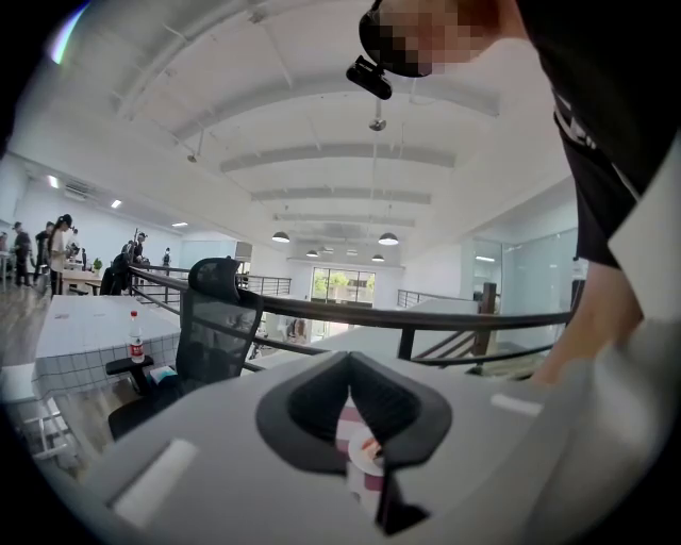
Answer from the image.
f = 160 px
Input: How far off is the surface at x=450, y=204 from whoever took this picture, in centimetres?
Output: Around 312.6 centimetres
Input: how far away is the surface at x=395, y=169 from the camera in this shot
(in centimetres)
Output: Around 308.3 centimetres
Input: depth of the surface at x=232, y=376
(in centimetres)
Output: Around 48.1 centimetres
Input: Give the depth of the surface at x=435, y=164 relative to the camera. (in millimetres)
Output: Around 2556 millimetres
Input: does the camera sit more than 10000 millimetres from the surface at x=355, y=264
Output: No
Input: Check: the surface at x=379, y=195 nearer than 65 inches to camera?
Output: No
